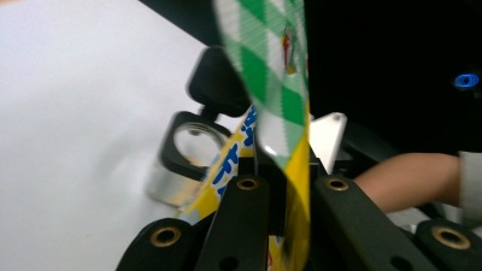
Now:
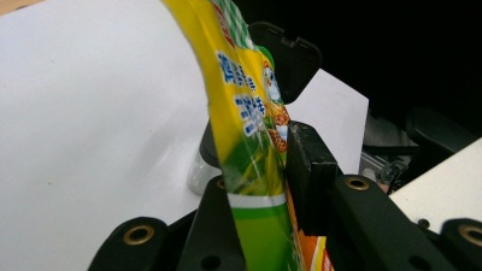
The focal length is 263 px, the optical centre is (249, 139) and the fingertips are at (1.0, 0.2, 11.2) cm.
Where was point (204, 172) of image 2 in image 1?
[162, 179]
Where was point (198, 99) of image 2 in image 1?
[156, 113]
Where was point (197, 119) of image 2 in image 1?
[153, 131]
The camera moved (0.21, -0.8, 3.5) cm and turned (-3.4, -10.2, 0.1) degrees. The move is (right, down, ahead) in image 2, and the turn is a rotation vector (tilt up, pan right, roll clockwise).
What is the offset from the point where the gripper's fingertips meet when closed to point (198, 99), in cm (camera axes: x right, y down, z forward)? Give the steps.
Match in image 1: (156, 113)
Lens distortion: small
Without the rotation = (156, 113) rotated by (3.4, 10.2, -0.1) degrees = (206, 99)
Disparity in x = 206 - 198 = 8 px, too small to triangulate
Estimated depth ≈ 35.8 cm
Right of the camera ≈ -7.0 cm
Down from the camera ≈ -5.6 cm
From the fingertips = (right, down, depth) - fingertips = (-7.0, -5.6, 35.8) - (1.0, 0.2, 11.2) = (-8.0, -5.8, 24.6) cm
Would the fingertips close on that exact spot? no
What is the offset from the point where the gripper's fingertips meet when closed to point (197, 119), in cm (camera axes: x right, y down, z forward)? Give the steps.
Match in image 1: (153, 131)
Lens distortion: small
Without the rotation = (153, 131) rotated by (3.4, 10.2, -0.1) degrees = (203, 116)
Disparity in x = 203 - 197 = 6 px, too small to triangulate
Estimated depth ≈ 33.8 cm
Right of the camera = (x - centre x) × depth / focal length = (197 - 249) × 33.8 / 263 = -6.7 cm
Down from the camera = (y - centre y) × depth / focal length = (119 - 139) × 33.8 / 263 = -2.6 cm
From the fingertips = (right, down, depth) - fingertips = (-6.7, -2.6, 33.8) - (1.0, 0.2, 11.2) = (-7.7, -2.8, 22.6) cm
Would the fingertips close on that exact spot? no
